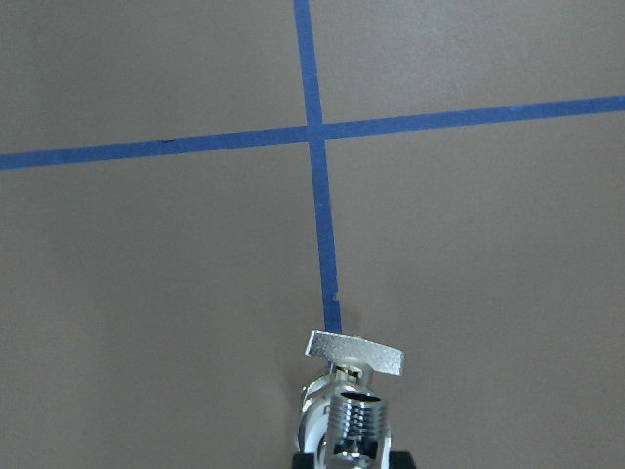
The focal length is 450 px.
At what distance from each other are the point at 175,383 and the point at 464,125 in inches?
9.35

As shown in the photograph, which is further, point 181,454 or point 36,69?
point 36,69

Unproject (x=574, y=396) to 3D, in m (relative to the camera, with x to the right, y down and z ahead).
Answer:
(0.154, 0.096, 0.264)

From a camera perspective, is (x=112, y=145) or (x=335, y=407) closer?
(x=335, y=407)

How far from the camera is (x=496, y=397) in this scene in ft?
0.871

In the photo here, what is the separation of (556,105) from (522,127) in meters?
0.025

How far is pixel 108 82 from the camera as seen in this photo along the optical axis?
0.290 meters

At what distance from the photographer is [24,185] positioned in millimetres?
285

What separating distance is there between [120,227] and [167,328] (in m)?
0.070

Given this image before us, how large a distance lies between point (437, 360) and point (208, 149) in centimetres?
19.1

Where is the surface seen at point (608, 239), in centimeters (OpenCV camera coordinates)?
(18.0, 0.4, 27.2)

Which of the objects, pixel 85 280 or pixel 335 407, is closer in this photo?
pixel 335 407

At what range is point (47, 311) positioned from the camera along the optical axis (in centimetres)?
27.7

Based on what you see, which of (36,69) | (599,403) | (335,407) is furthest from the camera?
(36,69)

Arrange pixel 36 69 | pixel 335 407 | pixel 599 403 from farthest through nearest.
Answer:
pixel 36 69, pixel 599 403, pixel 335 407

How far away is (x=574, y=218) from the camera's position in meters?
0.274

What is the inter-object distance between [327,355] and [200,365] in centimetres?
9.5

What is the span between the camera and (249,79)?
28.7 centimetres

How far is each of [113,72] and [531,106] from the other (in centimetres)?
26.6

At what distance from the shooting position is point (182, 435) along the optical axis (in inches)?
10.56

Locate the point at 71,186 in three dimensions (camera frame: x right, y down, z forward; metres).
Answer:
(-0.152, -0.029, 0.284)

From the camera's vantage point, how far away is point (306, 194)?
0.280 m

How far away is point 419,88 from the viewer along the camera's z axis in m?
0.284
